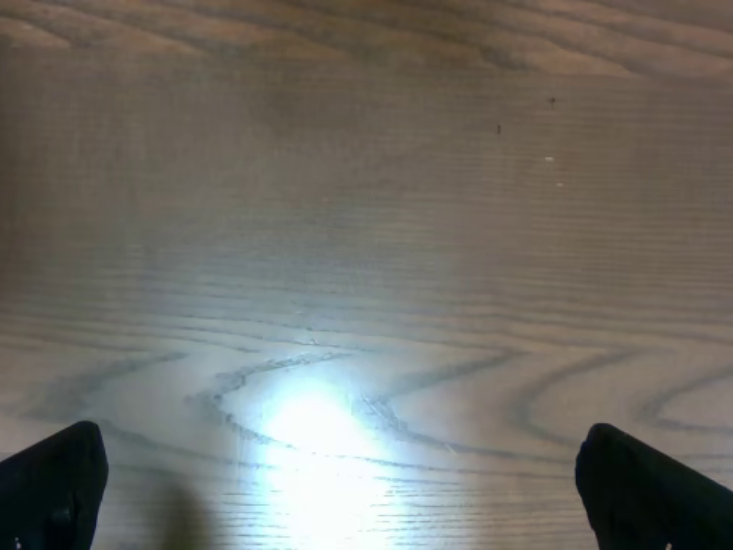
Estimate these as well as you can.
Q: Given 100 mm, is the spot at pixel (390, 295) nearer the camera than that?
A: No.
Q: Say the depth of the spot at pixel (593, 216). Answer in mm. Tell me briefly.
A: Roughly 331 mm from the viewpoint.
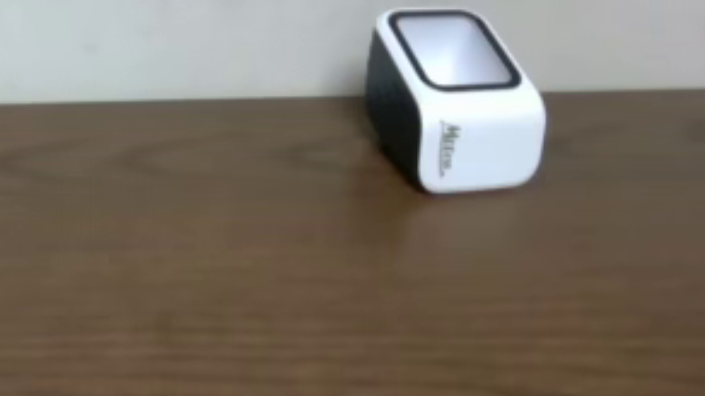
Q: Given 1000 mm, is the spot at pixel (532, 27) nearer the camera than that?
A: Yes.
Q: Say the depth of the spot at pixel (160, 102). Answer in mm. Tell me briefly.
A: Roughly 615 mm from the viewpoint.
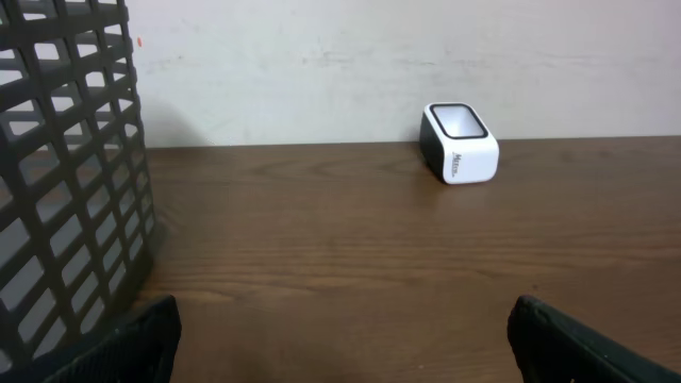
Q: Given 200 mm, is the spot at pixel (289, 293) nearer the camera than that?
A: No.
Q: Say the depth of the spot at pixel (237, 200). Answer in mm. Tell me briefly.
A: Roughly 462 mm from the viewpoint.
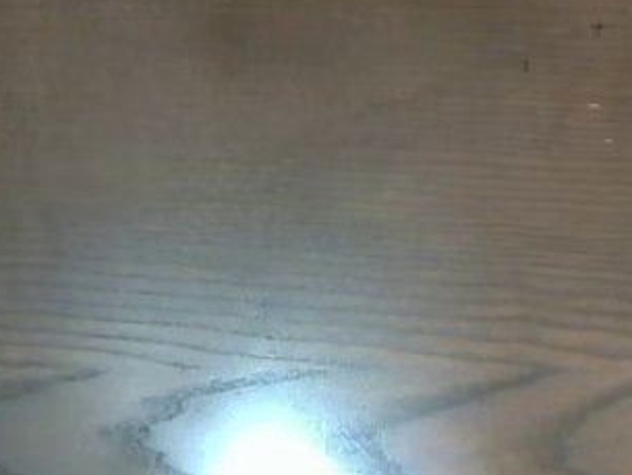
Q: Given 210 mm, is the spot at pixel (295, 438) nearer the camera than that?
A: No.
Q: Say the depth of the spot at pixel (601, 34). Answer in mm. Tell me briefly.
A: Roughly 314 mm from the viewpoint.
